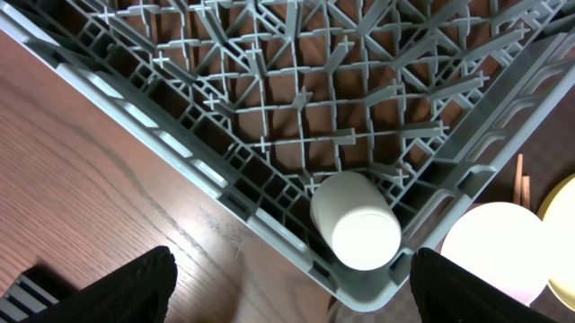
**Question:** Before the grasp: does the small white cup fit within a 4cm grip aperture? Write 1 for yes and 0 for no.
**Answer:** 0

